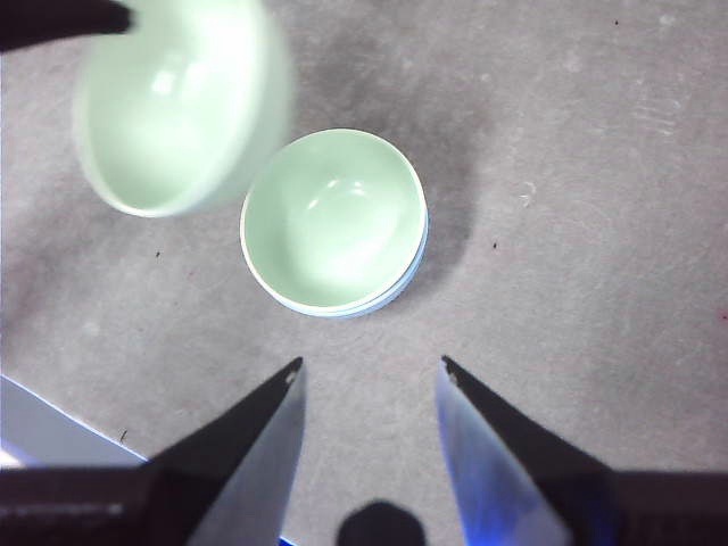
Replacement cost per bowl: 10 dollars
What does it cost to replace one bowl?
10 dollars

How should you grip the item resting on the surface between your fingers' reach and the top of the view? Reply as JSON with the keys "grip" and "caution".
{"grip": "pinch the rim with one finger inside and one outside", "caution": "close gently and lift slowly so it doesn't tip or slip"}

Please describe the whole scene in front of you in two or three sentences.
Pale green bowls are seen from above a greyish, lightly marked surface. One is held up and blurred at the upper left, while what looks like a small nested stack sits near the middle. My two open gripper fingers reach in from the bottom of the view.

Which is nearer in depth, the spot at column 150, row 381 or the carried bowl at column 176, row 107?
the carried bowl at column 176, row 107

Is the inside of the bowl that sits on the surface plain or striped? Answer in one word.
Plain

